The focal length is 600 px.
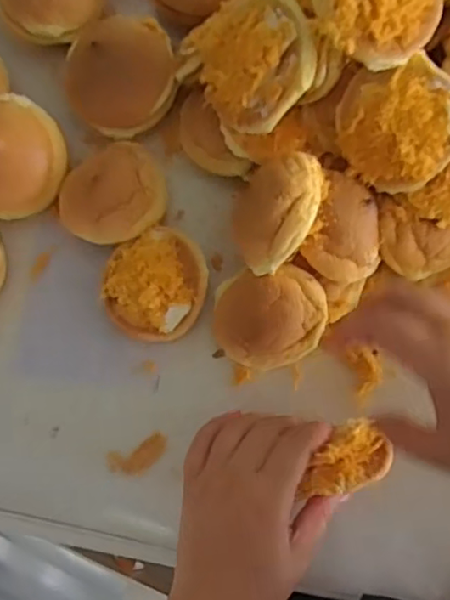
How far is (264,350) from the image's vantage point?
1.394ft

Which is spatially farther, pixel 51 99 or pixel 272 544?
pixel 51 99

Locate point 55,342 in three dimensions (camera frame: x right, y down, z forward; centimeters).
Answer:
(-12.9, 3.3, 46.2)

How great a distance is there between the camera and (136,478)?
434 mm

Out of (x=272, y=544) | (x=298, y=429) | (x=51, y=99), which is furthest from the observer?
(x=51, y=99)

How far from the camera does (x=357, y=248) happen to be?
406mm

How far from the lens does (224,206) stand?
1.545 feet

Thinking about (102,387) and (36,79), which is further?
(36,79)

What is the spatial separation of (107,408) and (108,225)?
0.13 metres

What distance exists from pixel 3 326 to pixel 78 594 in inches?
53.13

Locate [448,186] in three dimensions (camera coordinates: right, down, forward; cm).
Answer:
(14.7, -7.4, 39.8)

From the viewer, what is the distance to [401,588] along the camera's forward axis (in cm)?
41.0

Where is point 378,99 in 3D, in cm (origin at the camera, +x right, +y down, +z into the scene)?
(9.6, -12.4, 38.4)

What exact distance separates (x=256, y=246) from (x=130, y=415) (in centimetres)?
15.8

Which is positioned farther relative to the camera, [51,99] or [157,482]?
[51,99]

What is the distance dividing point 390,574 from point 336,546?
0.136ft

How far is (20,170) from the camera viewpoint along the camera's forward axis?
43.9 centimetres

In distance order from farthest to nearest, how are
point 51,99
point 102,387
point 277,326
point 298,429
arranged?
point 51,99 → point 102,387 → point 277,326 → point 298,429

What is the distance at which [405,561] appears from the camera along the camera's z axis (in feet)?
1.37

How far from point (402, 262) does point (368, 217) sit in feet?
0.14

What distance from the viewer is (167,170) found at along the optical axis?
1.586 ft

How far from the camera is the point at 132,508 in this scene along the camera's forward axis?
428mm

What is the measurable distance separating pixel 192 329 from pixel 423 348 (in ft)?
0.62
